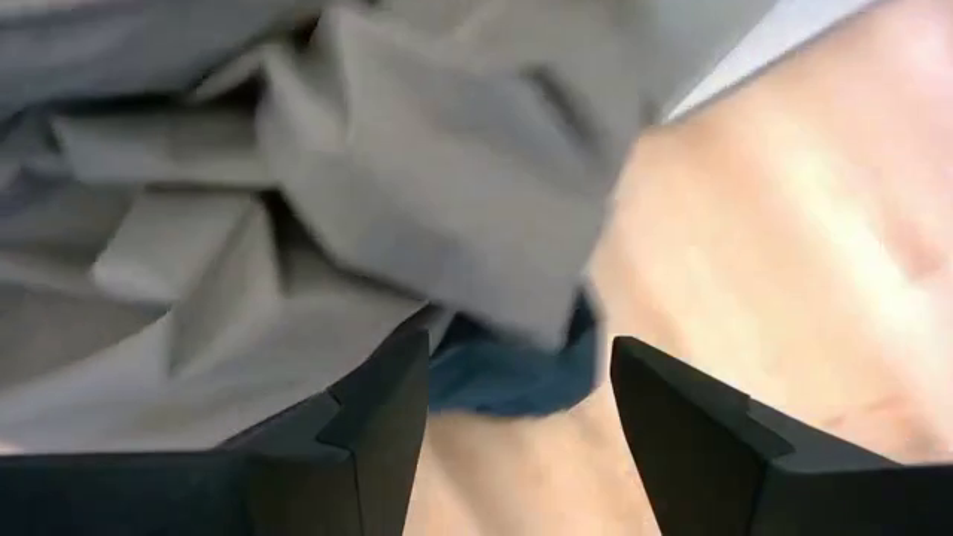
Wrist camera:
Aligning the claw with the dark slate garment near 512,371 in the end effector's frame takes 0.4 cm right and 5.9 cm down.
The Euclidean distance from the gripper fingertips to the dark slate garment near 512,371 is 10.3 cm.
